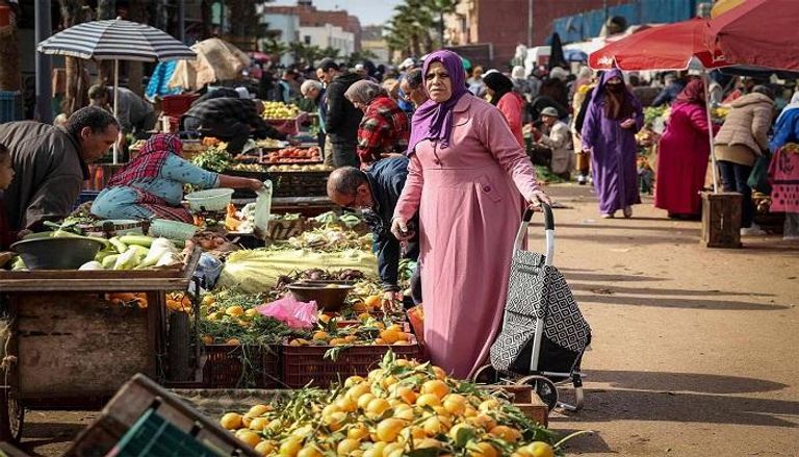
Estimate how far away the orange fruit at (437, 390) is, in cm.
481.6
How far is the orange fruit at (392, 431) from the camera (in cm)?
439.1
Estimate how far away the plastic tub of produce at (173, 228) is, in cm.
849.2
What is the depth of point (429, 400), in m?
4.664
